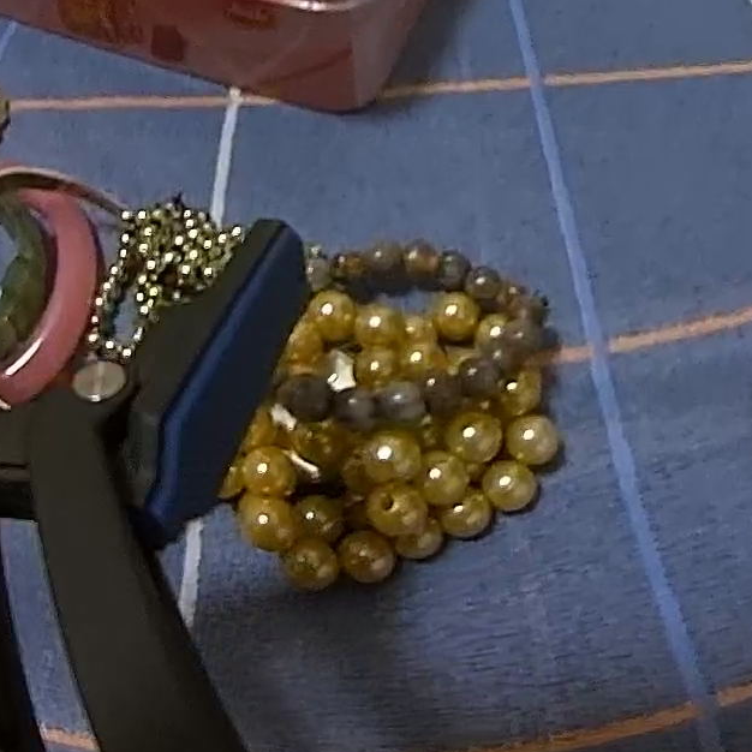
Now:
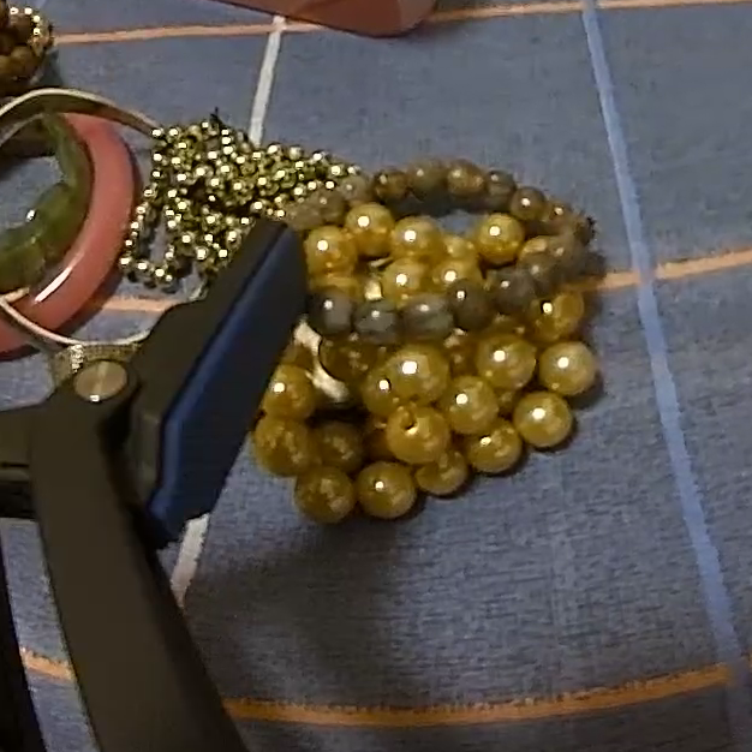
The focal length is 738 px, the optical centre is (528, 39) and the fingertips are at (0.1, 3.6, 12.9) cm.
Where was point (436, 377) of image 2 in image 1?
[410, 458]
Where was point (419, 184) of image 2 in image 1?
[377, 265]
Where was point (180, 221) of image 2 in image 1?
[151, 305]
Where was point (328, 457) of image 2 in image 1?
[310, 529]
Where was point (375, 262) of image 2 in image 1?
[339, 347]
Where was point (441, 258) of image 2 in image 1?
[405, 341]
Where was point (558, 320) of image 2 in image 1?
[521, 395]
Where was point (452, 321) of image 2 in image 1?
[424, 408]
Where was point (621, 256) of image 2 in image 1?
[575, 331]
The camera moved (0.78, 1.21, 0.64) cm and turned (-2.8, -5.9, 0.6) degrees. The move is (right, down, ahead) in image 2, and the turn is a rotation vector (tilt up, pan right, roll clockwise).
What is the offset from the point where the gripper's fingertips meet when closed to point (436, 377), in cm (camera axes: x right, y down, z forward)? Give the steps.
In image 1: (410, 458)
Lens distortion: too large to triangulate
Estimated depth ≈ 11.5 cm
Right of the camera ≈ -1.6 cm
Down from the camera ≈ 5.7 cm
Offset = (right, down, depth) − fingertips = (-1.6, 5.7, 11.5) − (0.1, 3.6, 12.9) = (-1.7, 2.1, -1.4) cm
Between the fingers? maybe
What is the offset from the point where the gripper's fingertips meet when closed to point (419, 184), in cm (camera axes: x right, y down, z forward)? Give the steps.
In image 1: (377, 265)
Lens distortion: too large to triangulate
Estimated depth ≈ 16.4 cm
Right of the camera = (x − centre x) × depth ÷ focal length = (419 − 528) × 16.4 ÷ 738 = -2.4 cm
Down from the camera = (y − centre y) × depth ÷ focal length = (184 − 39) × 16.4 ÷ 738 = 3.2 cm
Offset = (right, down, depth) − fingertips = (-2.4, 3.2, 16.4) − (0.1, 3.6, 12.9) = (-2.5, -0.4, 3.5) cm
Between the fingers? no
